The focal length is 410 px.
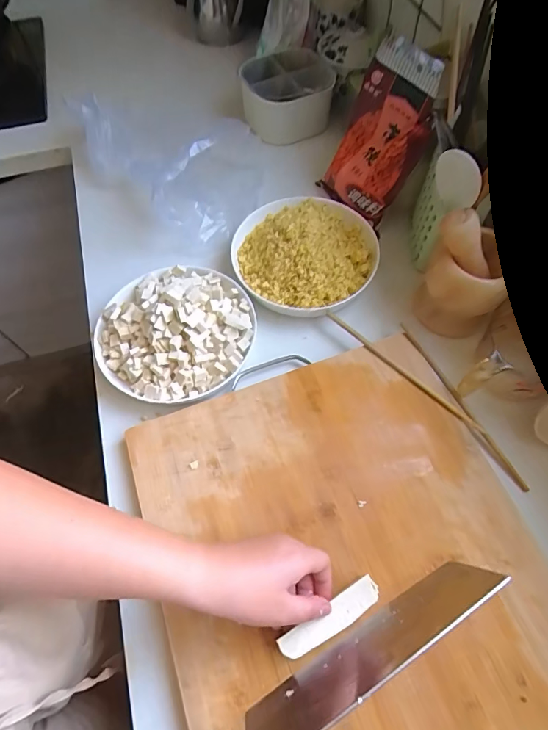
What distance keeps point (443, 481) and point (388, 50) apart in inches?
20.37

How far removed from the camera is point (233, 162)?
69.8 cm

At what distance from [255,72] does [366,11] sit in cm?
22.4

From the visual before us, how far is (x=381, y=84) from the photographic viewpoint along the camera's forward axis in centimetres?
52.9

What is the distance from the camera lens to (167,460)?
0.463m

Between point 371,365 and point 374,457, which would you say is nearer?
point 374,457

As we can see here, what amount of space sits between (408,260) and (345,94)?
32.4cm

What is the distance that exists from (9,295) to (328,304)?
87.6cm

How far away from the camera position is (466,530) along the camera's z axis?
416mm

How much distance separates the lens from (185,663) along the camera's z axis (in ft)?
1.239

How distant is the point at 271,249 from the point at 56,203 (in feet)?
1.786

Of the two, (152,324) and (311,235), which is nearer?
(152,324)

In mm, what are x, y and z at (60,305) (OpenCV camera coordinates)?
(-574, -159, 1114)

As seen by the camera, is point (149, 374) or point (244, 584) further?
point (149, 374)

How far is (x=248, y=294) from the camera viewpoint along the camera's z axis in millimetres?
547

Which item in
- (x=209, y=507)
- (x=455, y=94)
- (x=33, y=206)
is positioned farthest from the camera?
(x=33, y=206)

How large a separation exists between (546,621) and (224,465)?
1.112ft

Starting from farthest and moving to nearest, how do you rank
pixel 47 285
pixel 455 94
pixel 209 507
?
pixel 47 285 > pixel 455 94 > pixel 209 507

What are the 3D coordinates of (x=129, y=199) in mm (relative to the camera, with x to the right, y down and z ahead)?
(-234, -268, 671)

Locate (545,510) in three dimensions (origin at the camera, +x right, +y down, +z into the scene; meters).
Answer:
(0.312, 0.167, 0.477)

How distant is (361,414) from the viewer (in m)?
0.481

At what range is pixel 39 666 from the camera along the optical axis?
31.5 centimetres

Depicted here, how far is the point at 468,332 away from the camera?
1.779 feet
